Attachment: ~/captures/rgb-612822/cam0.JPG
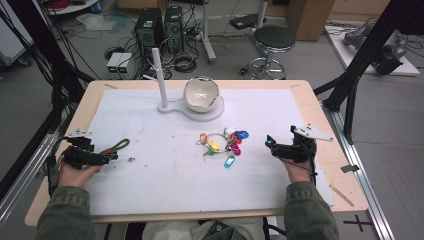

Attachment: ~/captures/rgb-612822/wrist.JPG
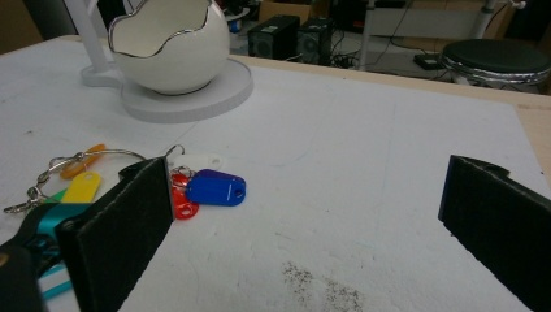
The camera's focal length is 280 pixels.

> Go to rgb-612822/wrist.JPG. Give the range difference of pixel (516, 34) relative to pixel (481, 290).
177.9 centimeters
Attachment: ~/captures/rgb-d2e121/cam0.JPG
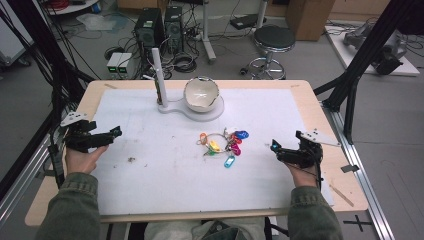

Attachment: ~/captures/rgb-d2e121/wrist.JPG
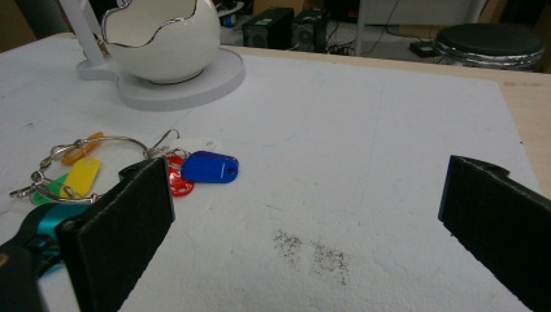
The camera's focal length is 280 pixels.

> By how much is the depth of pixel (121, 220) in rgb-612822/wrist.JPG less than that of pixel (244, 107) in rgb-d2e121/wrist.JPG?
25.5 centimeters
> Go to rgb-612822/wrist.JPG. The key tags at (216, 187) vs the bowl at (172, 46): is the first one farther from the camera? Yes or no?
no
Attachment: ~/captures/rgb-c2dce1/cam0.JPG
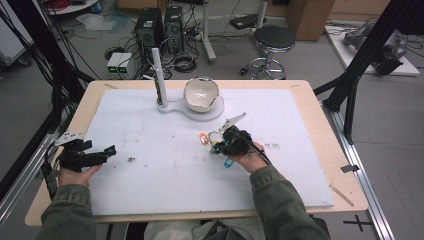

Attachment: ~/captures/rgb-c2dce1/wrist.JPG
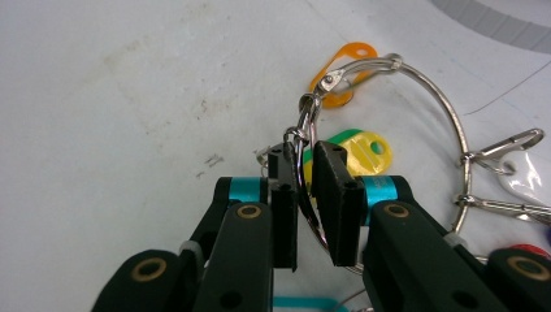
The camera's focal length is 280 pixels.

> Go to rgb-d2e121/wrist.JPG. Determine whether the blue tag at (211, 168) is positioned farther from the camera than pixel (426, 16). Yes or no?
no
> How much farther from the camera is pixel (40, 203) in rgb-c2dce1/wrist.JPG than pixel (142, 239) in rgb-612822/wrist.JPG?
6.9 centimeters
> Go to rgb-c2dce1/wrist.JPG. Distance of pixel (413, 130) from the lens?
14.0 centimeters
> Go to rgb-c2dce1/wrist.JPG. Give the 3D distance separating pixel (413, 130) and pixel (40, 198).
19.0 centimeters
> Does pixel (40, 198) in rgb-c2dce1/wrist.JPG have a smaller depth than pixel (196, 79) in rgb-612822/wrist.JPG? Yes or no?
yes
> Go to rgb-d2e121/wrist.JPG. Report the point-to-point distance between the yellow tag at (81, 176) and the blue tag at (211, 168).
11.1 centimeters
